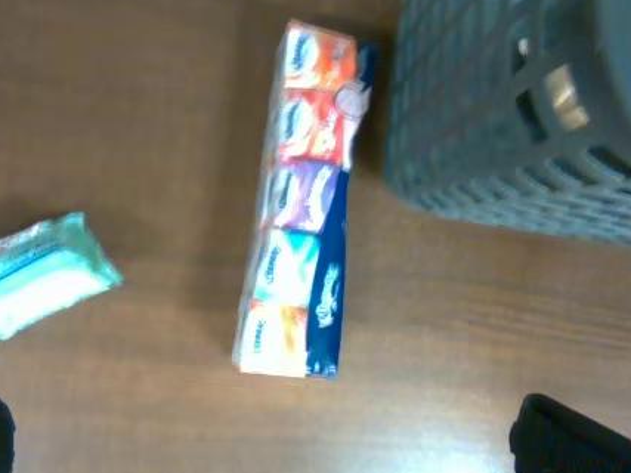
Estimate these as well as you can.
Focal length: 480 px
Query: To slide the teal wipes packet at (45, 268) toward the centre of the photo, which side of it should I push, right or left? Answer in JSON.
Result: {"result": "left"}
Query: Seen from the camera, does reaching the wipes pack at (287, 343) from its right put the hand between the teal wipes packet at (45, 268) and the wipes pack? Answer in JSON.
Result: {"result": "no"}
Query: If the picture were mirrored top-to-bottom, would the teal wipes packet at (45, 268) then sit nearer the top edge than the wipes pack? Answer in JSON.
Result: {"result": "no"}
